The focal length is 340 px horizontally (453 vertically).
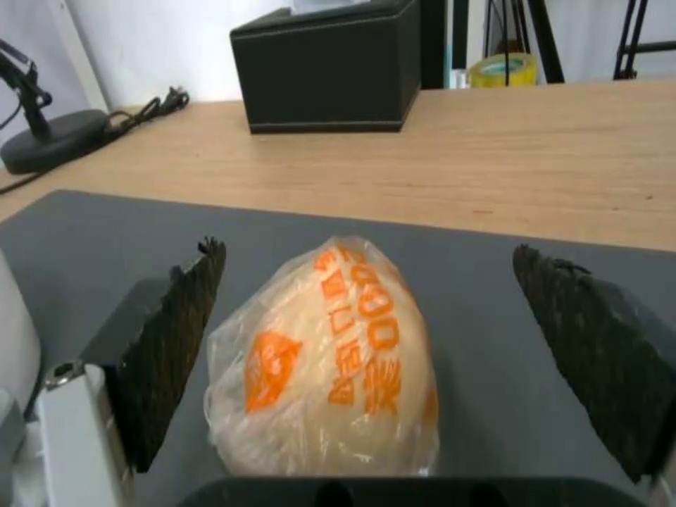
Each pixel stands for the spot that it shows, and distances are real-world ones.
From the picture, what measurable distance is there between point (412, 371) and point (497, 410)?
0.163 feet

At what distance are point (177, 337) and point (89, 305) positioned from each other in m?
0.211

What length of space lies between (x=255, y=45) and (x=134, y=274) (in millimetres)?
242

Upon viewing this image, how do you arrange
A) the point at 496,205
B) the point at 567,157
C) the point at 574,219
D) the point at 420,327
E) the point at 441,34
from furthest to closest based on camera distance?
1. the point at 441,34
2. the point at 567,157
3. the point at 496,205
4. the point at 574,219
5. the point at 420,327

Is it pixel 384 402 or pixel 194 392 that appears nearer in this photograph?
pixel 384 402

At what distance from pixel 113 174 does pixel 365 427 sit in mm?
449

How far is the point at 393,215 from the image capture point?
266 mm

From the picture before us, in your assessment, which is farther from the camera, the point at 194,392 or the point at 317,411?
the point at 194,392

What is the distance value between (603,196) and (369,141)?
0.213 metres

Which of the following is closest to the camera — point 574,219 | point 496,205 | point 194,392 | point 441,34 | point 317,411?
point 317,411

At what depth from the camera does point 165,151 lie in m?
0.461

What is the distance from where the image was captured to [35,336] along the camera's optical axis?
0.214m

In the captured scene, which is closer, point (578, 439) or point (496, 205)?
point (578, 439)

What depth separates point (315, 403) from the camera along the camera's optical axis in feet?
0.396

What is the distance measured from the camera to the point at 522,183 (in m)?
0.267

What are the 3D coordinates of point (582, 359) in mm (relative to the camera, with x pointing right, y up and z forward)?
(65, -22, 90)

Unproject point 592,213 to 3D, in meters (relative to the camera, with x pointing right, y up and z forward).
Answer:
(0.171, 0.019, 0.229)

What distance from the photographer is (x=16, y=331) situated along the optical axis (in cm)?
19.4

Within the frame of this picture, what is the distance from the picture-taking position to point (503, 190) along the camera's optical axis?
10.43 inches

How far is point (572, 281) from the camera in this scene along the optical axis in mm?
94

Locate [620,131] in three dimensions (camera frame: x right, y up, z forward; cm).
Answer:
(24.9, 8.0, 30.1)

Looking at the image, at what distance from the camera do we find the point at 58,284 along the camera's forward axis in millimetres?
274

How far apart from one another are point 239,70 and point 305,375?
1.227 feet
